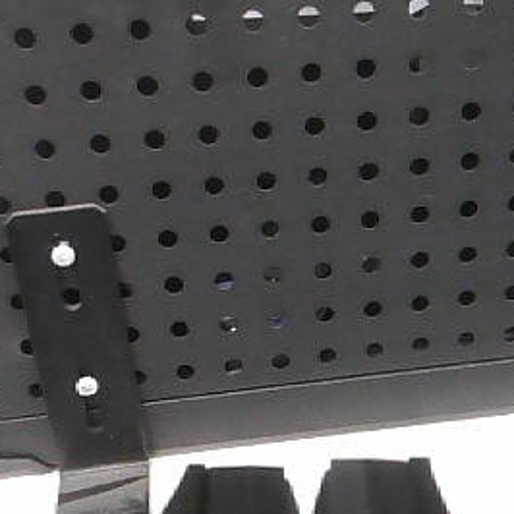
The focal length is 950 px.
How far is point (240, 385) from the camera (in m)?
0.322
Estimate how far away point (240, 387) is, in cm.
32.3
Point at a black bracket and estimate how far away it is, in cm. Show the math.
Position in the image: (84, 335)
Opposite edges: (39, 374), (134, 357)
Span in the image = sqrt((134 - 39)**2 + (374 - 357)**2) = 97 px
Real span ~ 3.1 cm
Distance from the camera = focal length * real span / span in the image = 950 * 3.1 / 97 = 30.4 cm
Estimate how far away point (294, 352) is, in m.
0.319
